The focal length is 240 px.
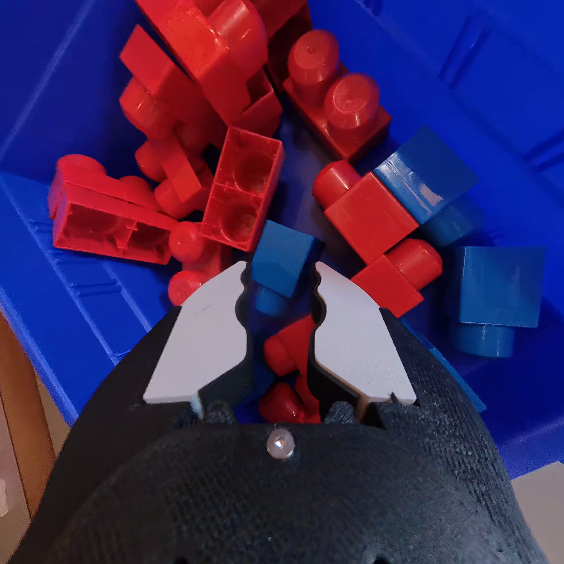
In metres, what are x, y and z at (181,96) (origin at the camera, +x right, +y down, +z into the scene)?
(-0.055, -0.101, 0.129)

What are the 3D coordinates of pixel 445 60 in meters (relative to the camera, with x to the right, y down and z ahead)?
(0.062, -0.085, 0.090)

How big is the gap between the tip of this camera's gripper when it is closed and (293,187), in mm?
62

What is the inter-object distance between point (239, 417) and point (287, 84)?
8.26 inches

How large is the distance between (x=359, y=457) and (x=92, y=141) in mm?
220

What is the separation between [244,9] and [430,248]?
0.445ft

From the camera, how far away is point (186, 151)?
16.1 cm

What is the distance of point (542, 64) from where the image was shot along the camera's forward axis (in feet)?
0.227

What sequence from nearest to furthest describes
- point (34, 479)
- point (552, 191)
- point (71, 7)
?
point (552, 191) < point (71, 7) < point (34, 479)

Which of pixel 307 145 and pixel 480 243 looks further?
pixel 307 145

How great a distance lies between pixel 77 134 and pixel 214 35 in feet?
0.367

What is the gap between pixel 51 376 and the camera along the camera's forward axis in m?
0.102

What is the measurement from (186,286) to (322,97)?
0.137 meters

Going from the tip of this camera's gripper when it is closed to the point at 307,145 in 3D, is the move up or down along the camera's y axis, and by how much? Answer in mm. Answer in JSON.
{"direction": "up", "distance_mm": 85}

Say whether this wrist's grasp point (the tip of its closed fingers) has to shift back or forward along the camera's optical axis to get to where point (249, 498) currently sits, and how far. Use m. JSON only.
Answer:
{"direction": "back", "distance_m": 0.102}

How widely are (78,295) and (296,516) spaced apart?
0.487ft

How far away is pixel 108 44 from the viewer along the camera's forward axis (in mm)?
126

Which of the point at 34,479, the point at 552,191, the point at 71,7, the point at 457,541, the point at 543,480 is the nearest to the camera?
the point at 457,541

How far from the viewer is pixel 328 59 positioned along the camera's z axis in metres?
0.119

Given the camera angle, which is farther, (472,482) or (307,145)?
(307,145)

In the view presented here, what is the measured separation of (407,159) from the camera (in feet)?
0.383

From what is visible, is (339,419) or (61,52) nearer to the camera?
(339,419)

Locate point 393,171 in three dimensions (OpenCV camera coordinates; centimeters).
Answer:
(5.6, -5.5, 11.9)

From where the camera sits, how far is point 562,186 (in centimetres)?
8.6

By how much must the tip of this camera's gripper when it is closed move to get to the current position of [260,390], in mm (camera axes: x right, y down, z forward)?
(-13, 78, 6)

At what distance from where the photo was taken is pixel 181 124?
0.499ft

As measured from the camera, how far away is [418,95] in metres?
0.110
